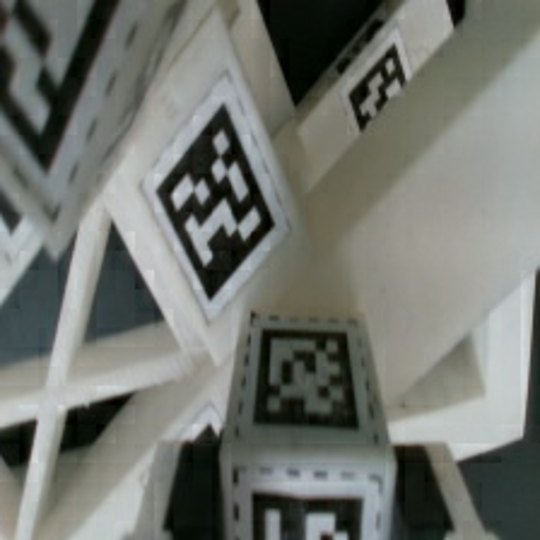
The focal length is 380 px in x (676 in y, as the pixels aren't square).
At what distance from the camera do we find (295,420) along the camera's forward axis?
64 mm

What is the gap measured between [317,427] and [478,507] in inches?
8.50

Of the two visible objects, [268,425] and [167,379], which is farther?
[167,379]

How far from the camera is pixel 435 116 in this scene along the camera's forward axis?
0.08 metres

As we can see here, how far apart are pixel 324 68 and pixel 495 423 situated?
11.5cm

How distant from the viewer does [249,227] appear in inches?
3.26

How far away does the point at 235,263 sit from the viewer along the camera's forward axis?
85 mm

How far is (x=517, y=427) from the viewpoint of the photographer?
0.541 feet

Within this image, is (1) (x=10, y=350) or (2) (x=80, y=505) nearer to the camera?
(2) (x=80, y=505)

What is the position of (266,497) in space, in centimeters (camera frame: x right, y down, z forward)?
(-0.1, 2.1, 6.3)

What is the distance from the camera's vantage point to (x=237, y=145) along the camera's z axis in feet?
0.26

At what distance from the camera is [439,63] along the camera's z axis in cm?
9.2

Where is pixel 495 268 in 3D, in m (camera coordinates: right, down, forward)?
(0.048, 0.000, 0.083)

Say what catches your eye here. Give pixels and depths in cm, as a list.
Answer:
- small tagged white chair block [304, 386]: 6.8 cm

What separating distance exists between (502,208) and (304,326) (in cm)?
4.4

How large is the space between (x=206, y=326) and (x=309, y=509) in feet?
0.12

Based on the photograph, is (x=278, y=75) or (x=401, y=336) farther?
(x=278, y=75)

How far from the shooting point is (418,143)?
3.18 inches
